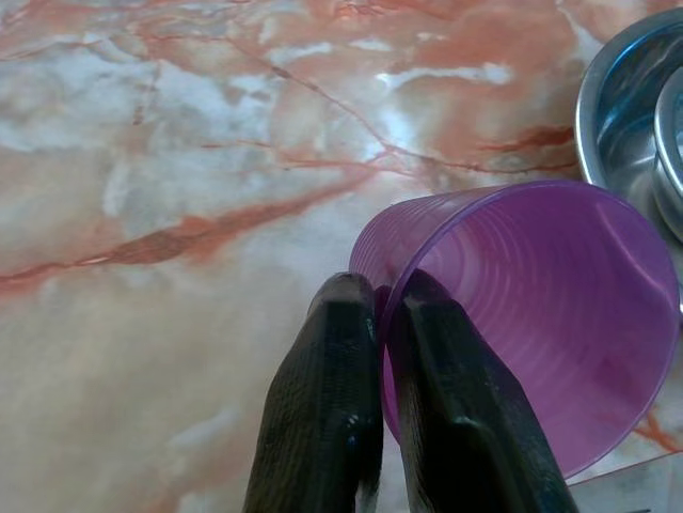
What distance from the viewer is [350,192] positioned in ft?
0.694

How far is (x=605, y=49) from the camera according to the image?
18.8 cm

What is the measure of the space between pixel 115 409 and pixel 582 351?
17.3cm

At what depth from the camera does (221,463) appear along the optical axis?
6.49 inches

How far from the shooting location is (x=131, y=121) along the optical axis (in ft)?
0.767

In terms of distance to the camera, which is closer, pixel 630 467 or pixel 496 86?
pixel 630 467

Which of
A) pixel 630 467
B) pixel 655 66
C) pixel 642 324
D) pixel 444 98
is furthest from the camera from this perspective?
pixel 444 98

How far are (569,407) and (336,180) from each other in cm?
14.2

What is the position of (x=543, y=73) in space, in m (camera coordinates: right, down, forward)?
(0.111, -0.102, 0.240)

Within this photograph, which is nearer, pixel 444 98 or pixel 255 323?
pixel 255 323

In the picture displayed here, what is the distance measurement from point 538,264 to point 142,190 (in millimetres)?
185

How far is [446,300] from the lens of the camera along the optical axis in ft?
0.246

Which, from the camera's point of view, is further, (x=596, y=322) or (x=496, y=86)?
(x=496, y=86)

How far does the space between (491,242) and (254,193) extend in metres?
0.115

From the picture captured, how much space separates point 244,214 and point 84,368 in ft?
0.314

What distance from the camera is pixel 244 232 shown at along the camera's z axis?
20.4 centimetres

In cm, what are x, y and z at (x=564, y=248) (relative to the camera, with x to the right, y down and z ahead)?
(6.4, -0.2, 12.6)

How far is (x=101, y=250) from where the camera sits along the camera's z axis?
203 mm

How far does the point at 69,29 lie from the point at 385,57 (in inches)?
7.79

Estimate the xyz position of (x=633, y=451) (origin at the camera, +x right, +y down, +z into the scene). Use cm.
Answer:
(10.9, 7.4, 16.2)

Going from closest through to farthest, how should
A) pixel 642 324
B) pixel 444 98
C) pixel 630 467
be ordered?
pixel 642 324 → pixel 630 467 → pixel 444 98

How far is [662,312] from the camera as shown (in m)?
0.102

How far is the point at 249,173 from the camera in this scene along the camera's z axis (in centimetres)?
21.7
